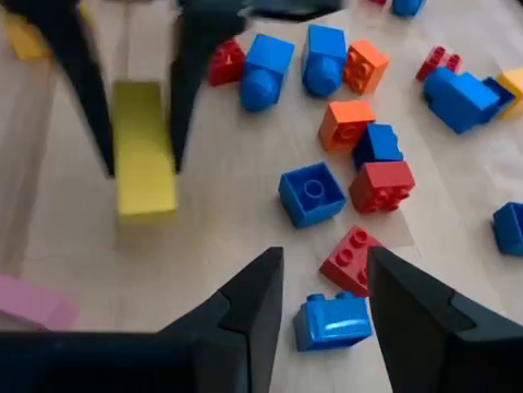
Q1. After turning the image a quarter turn clockwise, would the yellow bar at (144, 167) sit above or below the pink bar at (35, 305)?
A1. below

Q2. Which direction should a lid resting on the pink bar at (35, 305) be shifted in the image to cover the red block at (343, 268) instead, left or right?
A2. right

Q3. In a mirrored copy of the camera image, which side of the yellow bar at (144, 167) would the red block at (343, 268) appear on: left or right?
A3. left

Q4. If the image is covered over from the bottom upward, is the yellow bar at (144, 167) hidden before the red block at (343, 268)?
A4. no

